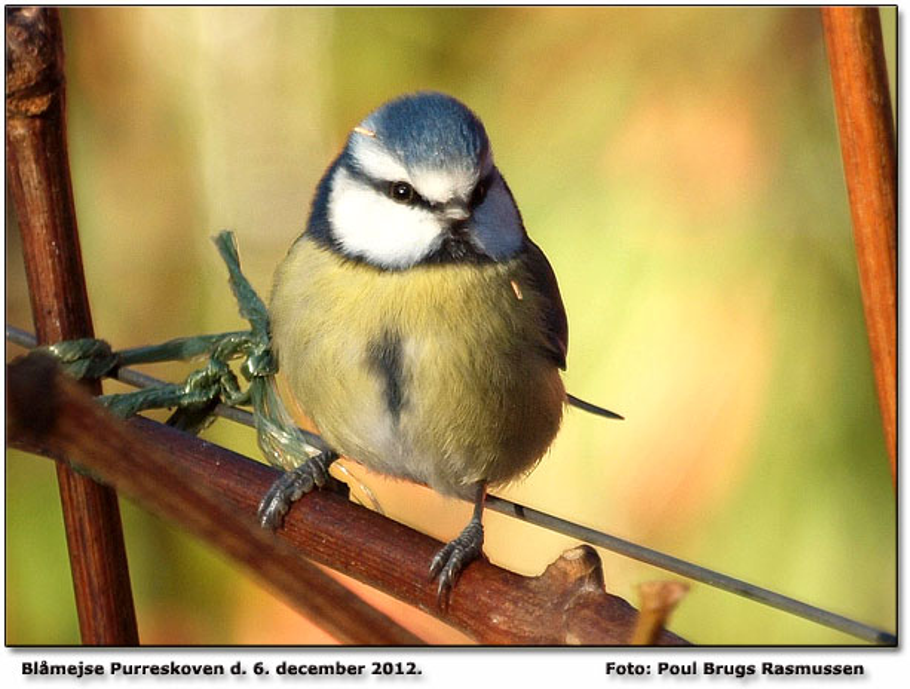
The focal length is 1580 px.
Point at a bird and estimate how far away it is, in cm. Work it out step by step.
Pixel: (419, 318)
Endpoints: (406, 95), (441, 594)
Apparent span = sqrt((441 - 406)^2 + (594 - 95)^2) = 500 px
Actual span ≈ 8.8 cm
Depth = focal length * actual span / apparent span = 1580 * 8.8 / 500 = 27.8 cm
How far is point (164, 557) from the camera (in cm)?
32.7
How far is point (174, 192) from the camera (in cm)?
35.8
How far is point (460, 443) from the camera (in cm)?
28.4
